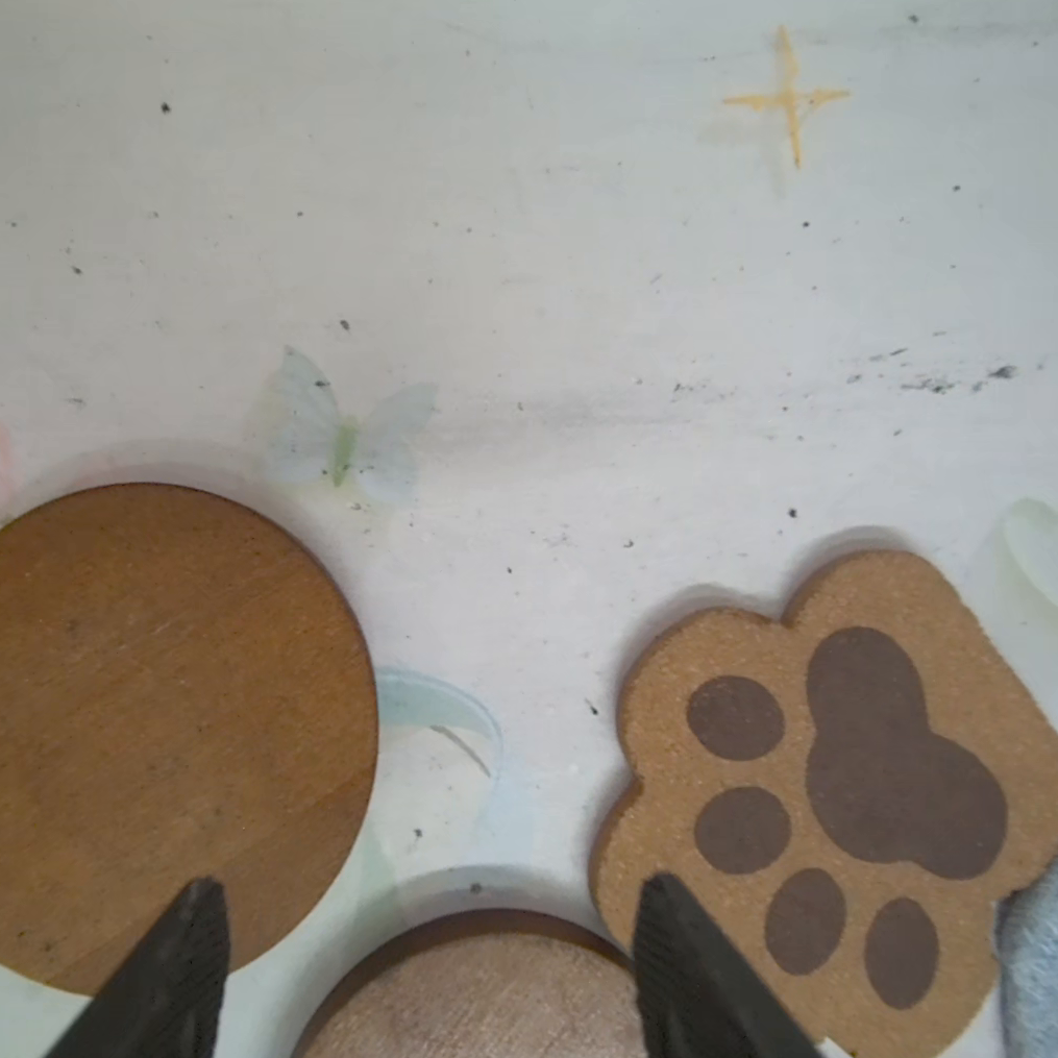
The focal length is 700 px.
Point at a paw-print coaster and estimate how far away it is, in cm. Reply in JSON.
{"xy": [845, 749], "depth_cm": 17.8}
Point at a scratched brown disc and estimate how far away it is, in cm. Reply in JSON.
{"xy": [137, 707], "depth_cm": 16.2}
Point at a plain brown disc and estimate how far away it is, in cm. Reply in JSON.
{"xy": [470, 1054], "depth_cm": 16.2}
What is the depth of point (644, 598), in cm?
18.2
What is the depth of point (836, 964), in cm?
17.5
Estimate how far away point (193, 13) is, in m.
0.180
